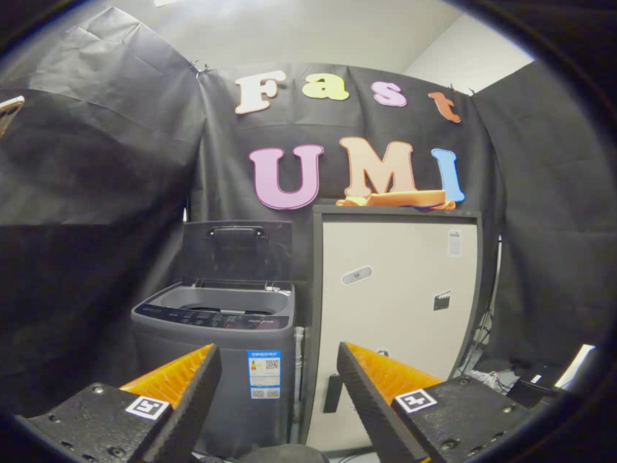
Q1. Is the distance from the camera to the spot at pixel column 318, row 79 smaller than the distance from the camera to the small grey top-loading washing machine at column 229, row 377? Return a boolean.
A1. False

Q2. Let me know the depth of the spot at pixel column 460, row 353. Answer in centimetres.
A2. Roughly 42.6 centimetres.

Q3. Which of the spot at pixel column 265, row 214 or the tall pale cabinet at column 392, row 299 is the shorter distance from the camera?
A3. The tall pale cabinet at column 392, row 299 is closest.

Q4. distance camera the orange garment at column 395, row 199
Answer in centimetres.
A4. Approximately 41.1 centimetres.

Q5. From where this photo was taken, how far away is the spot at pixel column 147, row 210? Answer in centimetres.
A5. Approximately 59.9 centimetres.

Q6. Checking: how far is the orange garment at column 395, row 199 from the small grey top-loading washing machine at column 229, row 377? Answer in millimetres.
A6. Close to 508 millimetres.

